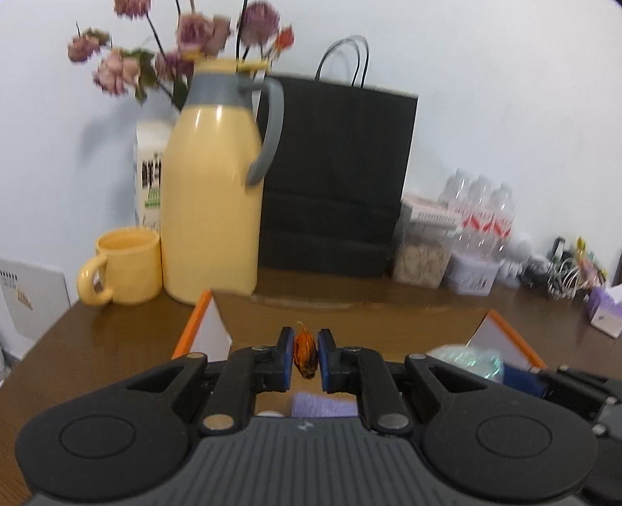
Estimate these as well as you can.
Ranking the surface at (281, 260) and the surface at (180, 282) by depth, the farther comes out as the surface at (281, 260).
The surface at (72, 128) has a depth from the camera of 49.6 cm.
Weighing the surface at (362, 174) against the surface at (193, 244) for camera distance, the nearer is the surface at (193, 244).
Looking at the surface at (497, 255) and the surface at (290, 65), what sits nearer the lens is the surface at (290, 65).
